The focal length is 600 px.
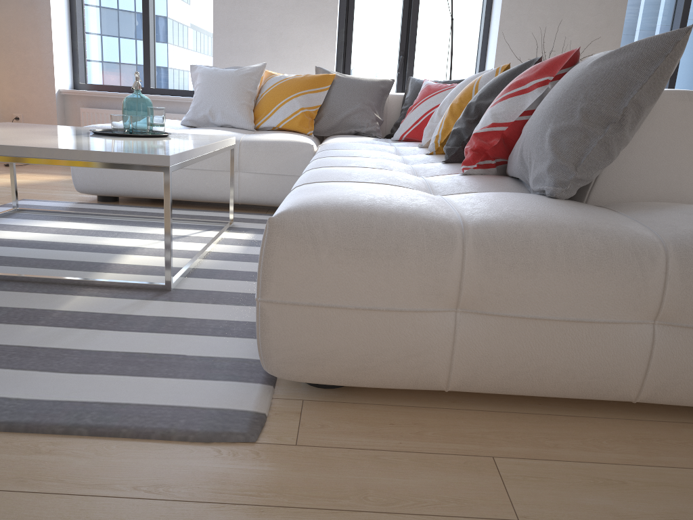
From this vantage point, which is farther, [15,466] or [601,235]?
[601,235]

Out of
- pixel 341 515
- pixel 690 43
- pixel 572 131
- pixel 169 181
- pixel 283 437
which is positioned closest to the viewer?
pixel 341 515

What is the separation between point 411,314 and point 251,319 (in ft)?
2.16

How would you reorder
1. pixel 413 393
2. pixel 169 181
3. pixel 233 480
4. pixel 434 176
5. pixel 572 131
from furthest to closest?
pixel 434 176, pixel 169 181, pixel 572 131, pixel 413 393, pixel 233 480

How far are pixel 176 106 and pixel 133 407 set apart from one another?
14.4 ft

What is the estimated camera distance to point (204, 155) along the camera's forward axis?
2.27m

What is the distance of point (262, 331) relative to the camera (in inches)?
48.8

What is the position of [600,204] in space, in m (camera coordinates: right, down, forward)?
(0.71, -0.16, 1.69)

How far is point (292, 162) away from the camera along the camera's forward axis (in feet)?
10.8

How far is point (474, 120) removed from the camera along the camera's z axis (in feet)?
7.49

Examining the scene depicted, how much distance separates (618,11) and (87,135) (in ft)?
14.1

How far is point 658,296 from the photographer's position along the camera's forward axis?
47.9 inches

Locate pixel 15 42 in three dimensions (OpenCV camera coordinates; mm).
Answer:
(-2694, -1769, 4880)

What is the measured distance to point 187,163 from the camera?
204cm

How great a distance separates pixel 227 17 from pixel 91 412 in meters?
4.30

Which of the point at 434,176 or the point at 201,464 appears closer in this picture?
the point at 201,464

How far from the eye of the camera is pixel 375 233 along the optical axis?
120 cm

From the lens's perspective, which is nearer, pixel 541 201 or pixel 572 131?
pixel 541 201

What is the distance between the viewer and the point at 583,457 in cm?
116

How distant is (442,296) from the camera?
1218mm

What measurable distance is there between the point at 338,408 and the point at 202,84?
10.2 feet

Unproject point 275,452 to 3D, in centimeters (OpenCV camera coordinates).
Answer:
(-13, 36, 111)

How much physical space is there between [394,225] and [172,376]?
610mm
